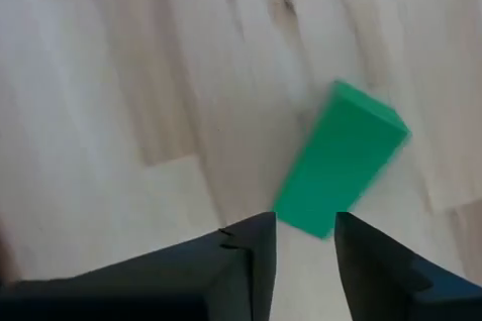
Gripper vs the green block at [340, 158] in the camera picture: move up or move down to point straight at it? Tell me briefly.
Up in the wrist-cam view.
Sideways adjustment for the green block at [340, 158] in mm? Tell me briefly.
Roughly 14 millimeters right.
how far till the fingertips are even with the green block at [340, 158]
(Unit: mm) Tell me briefly.
Roughly 25 millimeters ahead of the tips.
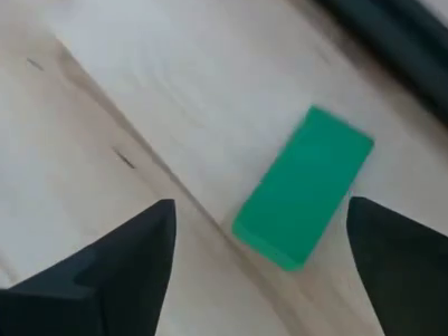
Sideways adjustment for the green rectangular block at [303, 186] in mm? Tell me briefly.
Roughly 18 millimeters right.
how far till the fingertips are even with the green rectangular block at [303, 186]
(Unit: mm) Tell me briefly.
Roughly 26 millimeters ahead of the tips.
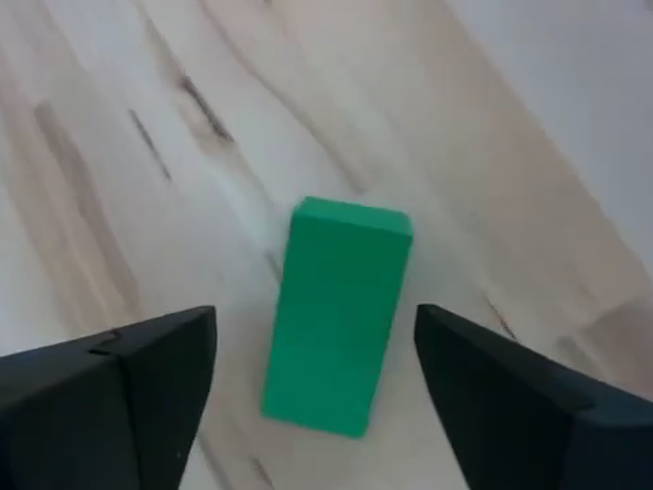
Sideways adjustment for the upright green rectangular wooden block at [335, 316] in mm? Tell me briefly.
Roughly 5 millimeters right.
